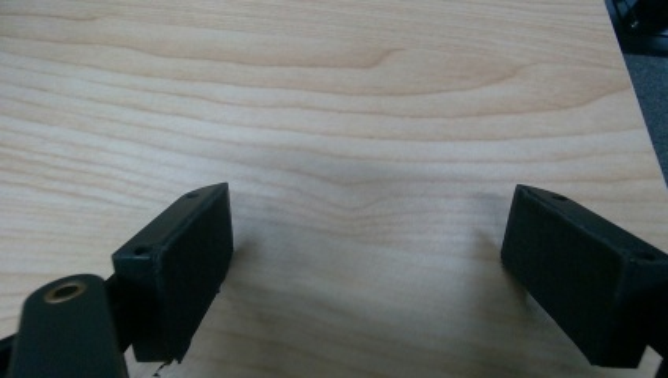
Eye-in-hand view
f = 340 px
The z-distance from the camera to point (367, 199) is 0.112 m.
Point (378, 137) and point (114, 167) sit about 0.093 m from each other.
The distance from the camera to point (369, 344) comes out to 0.093 m.
Comparing how far point (378, 137) and point (232, 238) are from the camera, the farther is point (378, 137).
The depth of point (114, 167) is 0.118 m.
From the viewpoint of this photo, point (542, 345) is 0.092 m away.
